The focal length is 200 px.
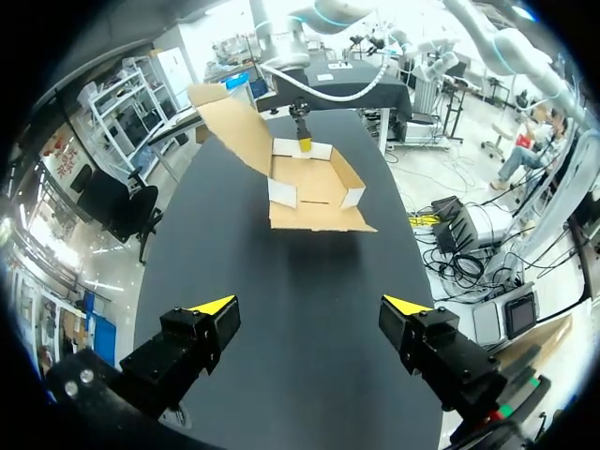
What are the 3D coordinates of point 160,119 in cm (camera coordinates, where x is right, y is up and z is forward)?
(-243.6, 184.8, 214.9)

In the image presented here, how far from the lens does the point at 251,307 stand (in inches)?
13.32

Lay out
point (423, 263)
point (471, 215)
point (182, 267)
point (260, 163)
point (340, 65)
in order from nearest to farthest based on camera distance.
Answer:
1. point (260, 163)
2. point (423, 263)
3. point (182, 267)
4. point (471, 215)
5. point (340, 65)

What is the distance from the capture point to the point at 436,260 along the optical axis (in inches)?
37.36

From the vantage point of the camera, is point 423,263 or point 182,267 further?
point 182,267

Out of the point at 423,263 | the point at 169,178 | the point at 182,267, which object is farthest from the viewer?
the point at 169,178

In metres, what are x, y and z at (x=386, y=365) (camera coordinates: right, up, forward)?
(0.125, -0.215, 0.247)

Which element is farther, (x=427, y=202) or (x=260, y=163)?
(x=427, y=202)

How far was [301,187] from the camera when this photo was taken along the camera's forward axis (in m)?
0.333

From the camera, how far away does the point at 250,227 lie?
0.438 meters

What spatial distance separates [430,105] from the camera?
137.1cm

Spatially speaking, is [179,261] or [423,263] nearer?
[423,263]

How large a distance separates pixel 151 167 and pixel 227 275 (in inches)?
118.88

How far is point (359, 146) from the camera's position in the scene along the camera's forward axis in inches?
21.30

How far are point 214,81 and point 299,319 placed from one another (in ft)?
15.536

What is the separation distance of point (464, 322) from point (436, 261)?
399 millimetres

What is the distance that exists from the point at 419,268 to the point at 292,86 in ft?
1.399

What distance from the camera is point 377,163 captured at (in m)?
0.489

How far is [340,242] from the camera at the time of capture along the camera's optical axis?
0.384m

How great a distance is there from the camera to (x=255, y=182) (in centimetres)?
52.0

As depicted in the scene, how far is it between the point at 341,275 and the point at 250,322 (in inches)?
7.41

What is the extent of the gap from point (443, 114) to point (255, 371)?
9.392 ft

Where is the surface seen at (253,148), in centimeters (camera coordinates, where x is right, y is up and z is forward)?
(-7.5, 11.2, 24.2)
